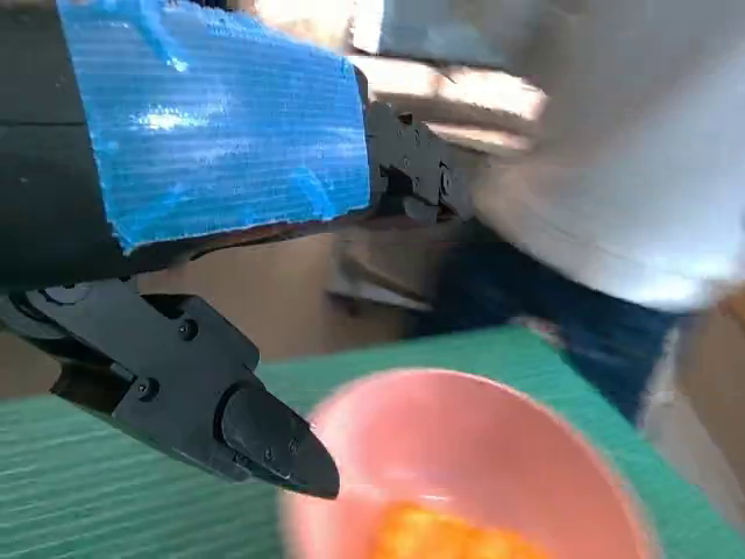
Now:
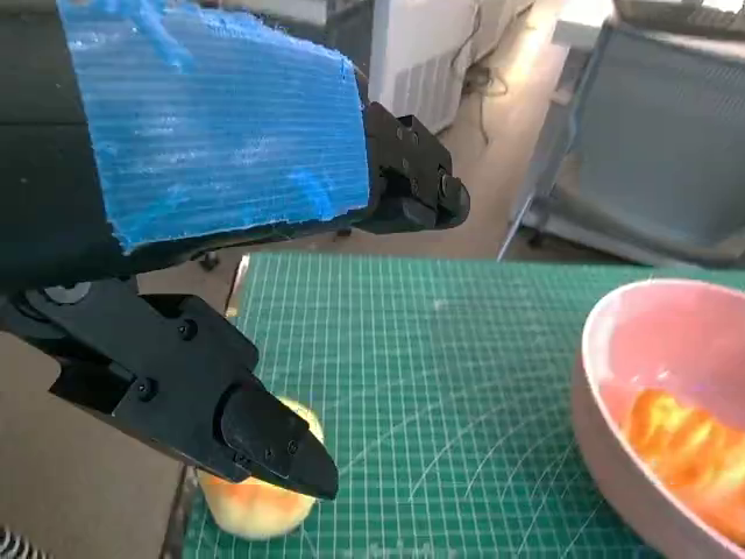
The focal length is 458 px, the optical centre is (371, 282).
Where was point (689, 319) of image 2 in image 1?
[424, 405]
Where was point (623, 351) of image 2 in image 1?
[367, 452]
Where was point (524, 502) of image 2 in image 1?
out of view
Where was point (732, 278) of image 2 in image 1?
[482, 341]
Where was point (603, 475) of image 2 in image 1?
out of view
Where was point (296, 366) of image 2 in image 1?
out of view
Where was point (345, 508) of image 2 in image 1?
out of view
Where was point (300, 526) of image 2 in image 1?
out of view
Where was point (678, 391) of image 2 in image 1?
[431, 478]
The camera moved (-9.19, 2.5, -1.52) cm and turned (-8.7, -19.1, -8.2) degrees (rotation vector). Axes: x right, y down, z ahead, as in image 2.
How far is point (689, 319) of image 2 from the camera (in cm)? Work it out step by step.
In image 1: (424, 405)
Lens distortion: small
Without the rotation = (424, 405) rotated by (8.7, 19.1, 8.2) degrees = (571, 358)
Disparity in x = 571 − 689 = -118 px
Pixels from centre = 571 − 371 = 200 px
Depth = (focal length × move right − pixels from centre × move ahead) ÷ disparity = (458 × (-9.19) − 200 × (-1.52)) ÷ (-118) = (-4209.02 − (-304)) ÷ (-118) = -3905.02 ÷ (-118) = 33.1 cm
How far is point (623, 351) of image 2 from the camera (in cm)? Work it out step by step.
In image 1: (367, 452)
Lens distortion: small
Without the rotation = (367, 452) rotated by (8.7, 19.1, 8.2) degrees = (501, 391)
Disparity in x = 501 − 623 = -122 px
Pixels from centre = 501 − 371 = 130 px
Depth = (focal length × move right − pixels from centre × move ahead) ÷ disparity = (458 × (-9.19) − 130 × (-1.52)) ÷ (-122) = (-4209.02 − (-197.6)) ÷ (-122) = -4011.42 ÷ (-122) = 32.9 cm
